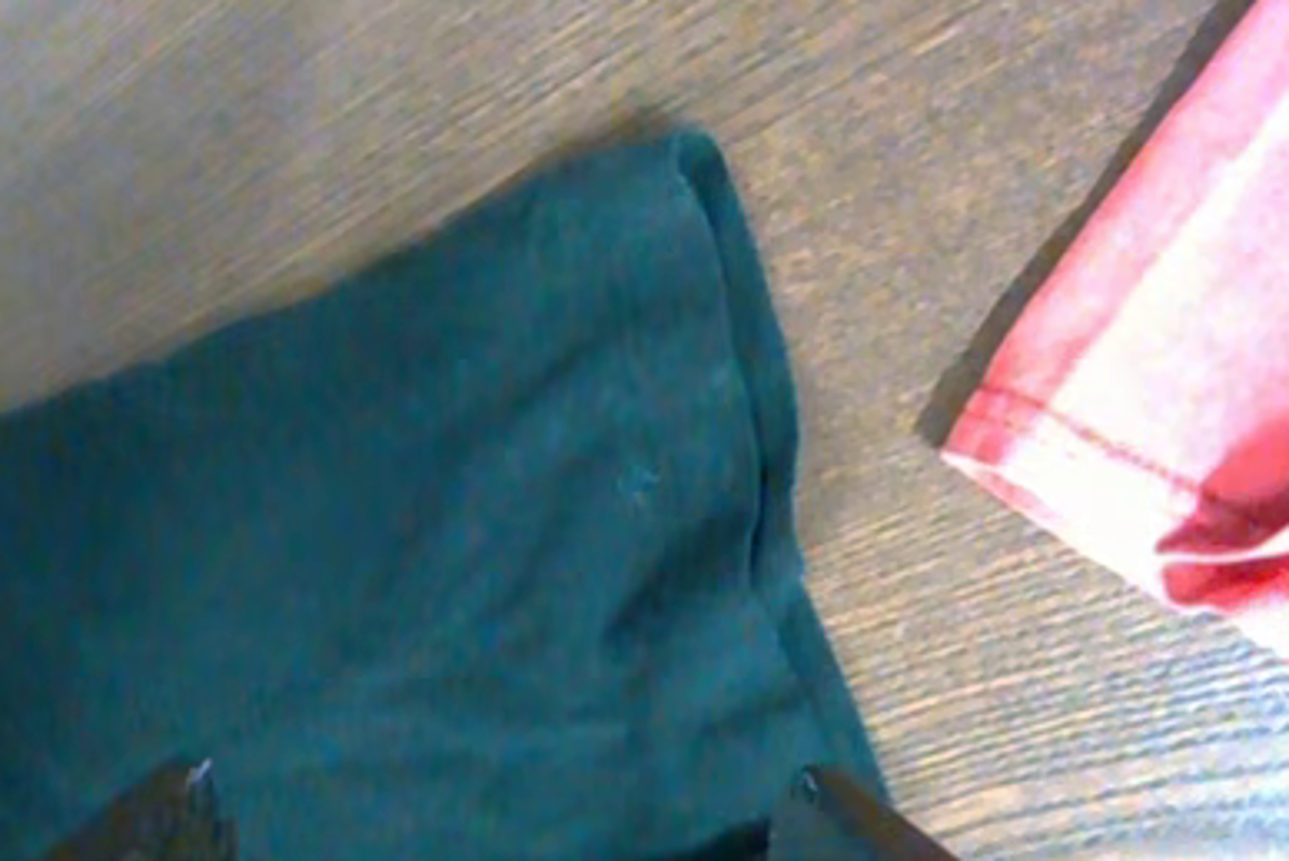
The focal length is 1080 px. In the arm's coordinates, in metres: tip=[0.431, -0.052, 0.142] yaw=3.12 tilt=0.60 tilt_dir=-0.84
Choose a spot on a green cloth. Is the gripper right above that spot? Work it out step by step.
Green cloth: pixel (377, 556)
Spot straight below the gripper: (790, 589)
Error right in the image ≈ -0.103 m
Error up in the image ≈ 0.001 m
Image right, in the arm's axes = (cos(yaw), sin(yaw)) = (cos(3.12), sin(3.12)) = (-1.000, 0.022)
Image up, in the arm's axes = (-sin(yaw), cos(yaw)) = (-0.022, -1.000)
Move = error right × image right + error up × image up = -0.103 × (-1.000, 0.022) + 0.001 × (-0.022, -1.000) = (0.103, -0.003) m
Goal = tip + move = (0.431, -0.052) + (0.103, -0.003) = (0.534, -0.055) m
Length of the move = √(0.103² + (-0.003)²) = 0.103 m
Lined up (within 0.02 m)? 0.103 ≥ 0.02, so no
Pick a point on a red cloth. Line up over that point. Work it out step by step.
Red cloth: pixel (1270, 407)
Spot straight below the gripper: (790, 589)
Error right in the image ≈ 0.083 m
Error up in the image ≈ 0.039 m
Image right, in the arm's axes = (cos(yaw), sin(yaw)) = (cos(3.12), sin(3.12)) = (-1.000, 0.022)
Image up, in the arm's axes = (-sin(yaw), cos(yaw)) = (-0.022, -1.000)
Move = error right × image right + error up × image up = 0.083 × (-1.000, 0.022) + 0.039 × (-0.022, -1.000) = (-0.084, -0.037) m
Goal = tip + move = (0.431, -0.052) + (-0.084, -0.037) = (0.347, -0.089) m
Length of the move = √((-0.084)² + (-0.037)²) = 0.092 m
Already lined up (within 0.02 m)? 0.092 ≥ 0.02, so no
